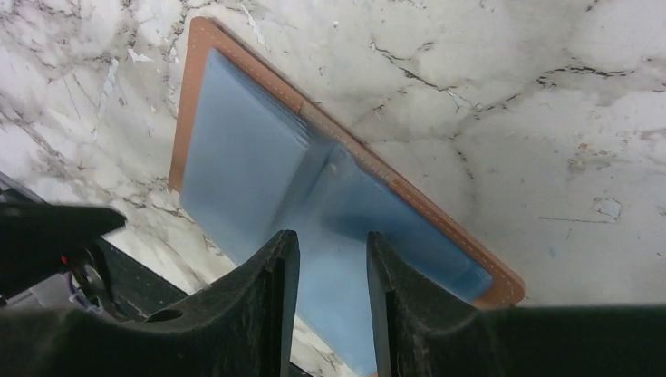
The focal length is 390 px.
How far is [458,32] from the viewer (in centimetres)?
10.6

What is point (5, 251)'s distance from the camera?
148 mm

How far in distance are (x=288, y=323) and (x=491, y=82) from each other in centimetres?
9.5

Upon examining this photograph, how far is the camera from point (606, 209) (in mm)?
103

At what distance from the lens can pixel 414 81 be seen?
119 millimetres

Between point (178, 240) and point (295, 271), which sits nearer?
point (295, 271)

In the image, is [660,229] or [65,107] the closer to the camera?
[660,229]

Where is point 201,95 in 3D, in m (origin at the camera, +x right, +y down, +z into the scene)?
(-0.055, -0.039, 0.168)

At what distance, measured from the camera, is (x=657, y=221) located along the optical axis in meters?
0.097

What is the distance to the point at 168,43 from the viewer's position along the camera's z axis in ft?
0.591

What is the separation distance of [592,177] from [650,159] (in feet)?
0.043

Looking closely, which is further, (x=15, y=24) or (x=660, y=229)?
(x=15, y=24)

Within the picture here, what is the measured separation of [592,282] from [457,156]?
5.5 centimetres

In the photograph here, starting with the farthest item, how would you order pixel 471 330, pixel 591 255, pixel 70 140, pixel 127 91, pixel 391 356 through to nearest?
pixel 70 140 → pixel 127 91 → pixel 591 255 → pixel 391 356 → pixel 471 330

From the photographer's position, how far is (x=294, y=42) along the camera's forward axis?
13.9 centimetres

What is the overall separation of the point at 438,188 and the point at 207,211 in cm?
11.9

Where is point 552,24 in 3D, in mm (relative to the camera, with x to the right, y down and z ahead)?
(53, -39, 92)

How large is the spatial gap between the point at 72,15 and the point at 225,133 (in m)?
0.132

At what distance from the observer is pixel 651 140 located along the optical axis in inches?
3.56

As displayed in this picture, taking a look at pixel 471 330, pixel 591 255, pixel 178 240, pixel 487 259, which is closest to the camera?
pixel 471 330

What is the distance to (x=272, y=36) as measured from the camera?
144 millimetres

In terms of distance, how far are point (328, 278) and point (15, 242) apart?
0.119 m

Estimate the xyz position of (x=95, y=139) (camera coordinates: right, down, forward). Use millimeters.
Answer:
(-162, -34, 271)
